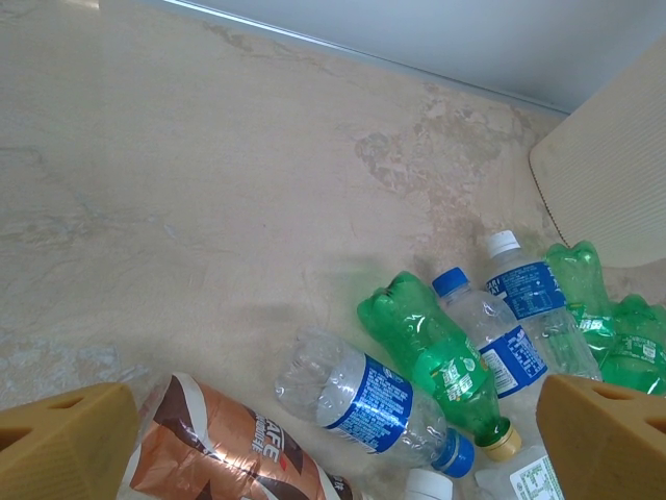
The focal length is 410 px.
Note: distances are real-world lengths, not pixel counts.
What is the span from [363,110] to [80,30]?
0.948 ft

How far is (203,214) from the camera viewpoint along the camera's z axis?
329mm

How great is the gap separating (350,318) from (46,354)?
215 mm

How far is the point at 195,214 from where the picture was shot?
1.072 feet

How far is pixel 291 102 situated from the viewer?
0.43m

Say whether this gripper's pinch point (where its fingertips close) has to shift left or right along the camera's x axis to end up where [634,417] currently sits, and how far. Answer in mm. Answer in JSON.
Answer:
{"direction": "right", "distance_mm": 52}

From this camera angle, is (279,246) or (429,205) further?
(429,205)

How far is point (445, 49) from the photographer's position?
0.65 metres

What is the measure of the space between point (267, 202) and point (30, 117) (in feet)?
0.62

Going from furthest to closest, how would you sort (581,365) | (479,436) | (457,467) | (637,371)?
(637,371), (581,365), (479,436), (457,467)

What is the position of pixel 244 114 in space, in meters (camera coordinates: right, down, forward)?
(-0.083, -0.130, 0.395)

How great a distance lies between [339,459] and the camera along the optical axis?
289mm

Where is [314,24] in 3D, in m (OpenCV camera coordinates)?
(-0.020, -0.315, 0.571)

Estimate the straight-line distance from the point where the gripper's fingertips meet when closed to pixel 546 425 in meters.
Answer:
0.05

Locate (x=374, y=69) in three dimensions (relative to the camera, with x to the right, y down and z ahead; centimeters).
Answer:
(5.8, -22.9, 52.1)

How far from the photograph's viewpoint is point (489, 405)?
307 millimetres

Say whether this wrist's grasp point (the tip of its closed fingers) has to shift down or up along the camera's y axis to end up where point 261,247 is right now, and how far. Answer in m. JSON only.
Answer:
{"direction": "up", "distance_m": 0.034}

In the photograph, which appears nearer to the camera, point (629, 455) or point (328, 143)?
point (629, 455)

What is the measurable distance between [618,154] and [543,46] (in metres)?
0.32

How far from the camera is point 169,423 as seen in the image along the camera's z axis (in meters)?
0.20

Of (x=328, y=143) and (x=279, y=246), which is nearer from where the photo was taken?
(x=279, y=246)

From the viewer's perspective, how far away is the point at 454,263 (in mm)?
428

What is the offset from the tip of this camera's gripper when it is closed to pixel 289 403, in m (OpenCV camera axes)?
(-0.026, 0.066, 0.166)

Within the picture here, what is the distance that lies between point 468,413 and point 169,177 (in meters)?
0.30

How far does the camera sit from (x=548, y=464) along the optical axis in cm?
31.5

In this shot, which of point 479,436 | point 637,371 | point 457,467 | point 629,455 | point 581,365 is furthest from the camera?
point 637,371

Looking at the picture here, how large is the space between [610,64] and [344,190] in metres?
0.65
